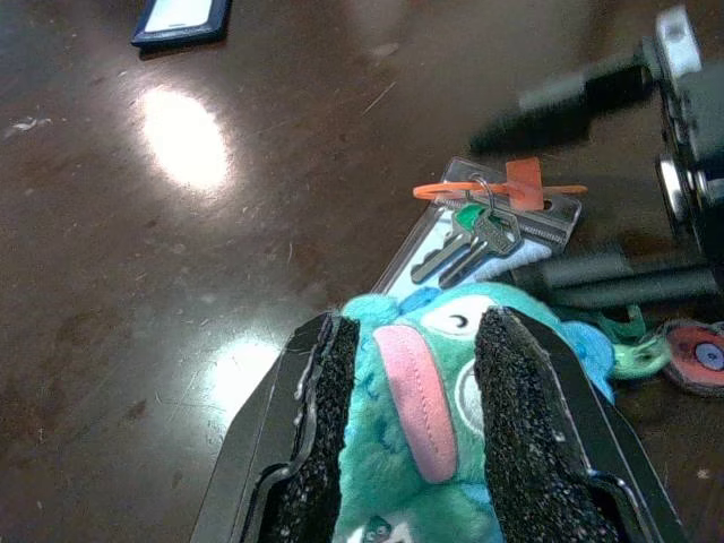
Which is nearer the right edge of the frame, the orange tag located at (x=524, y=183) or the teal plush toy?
The orange tag

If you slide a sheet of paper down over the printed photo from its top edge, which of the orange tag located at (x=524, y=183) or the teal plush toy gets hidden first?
The orange tag

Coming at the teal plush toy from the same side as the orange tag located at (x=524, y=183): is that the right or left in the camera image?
Right

